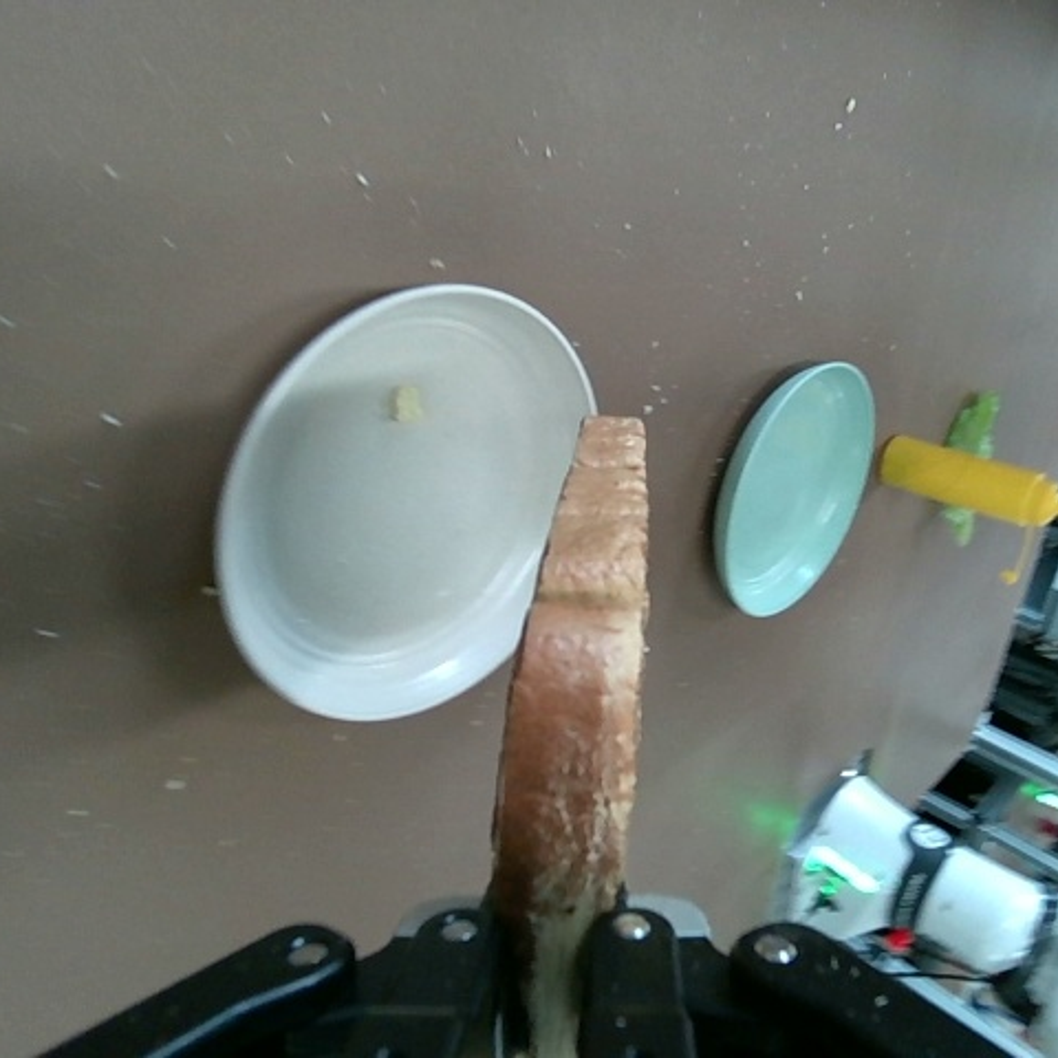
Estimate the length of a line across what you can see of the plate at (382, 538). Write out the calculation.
True span ≈ 18.9 cm
Edges: (321, 713), (462, 284)
Apparent span = sqrt((462 - 321)^2 + (713 - 284)^2) = 452 px
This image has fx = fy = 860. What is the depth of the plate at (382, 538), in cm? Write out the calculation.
Distance = focal length * true span / apparent span = 860 * 18.9 / 452 = 36.0 cm
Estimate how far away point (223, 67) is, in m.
0.270
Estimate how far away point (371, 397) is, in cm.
34.5
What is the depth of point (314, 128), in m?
0.297
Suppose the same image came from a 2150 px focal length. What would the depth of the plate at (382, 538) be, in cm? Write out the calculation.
Distance = focal length * true span / apparent span = 2150 * 18.9 / 452 = 89.9 cm
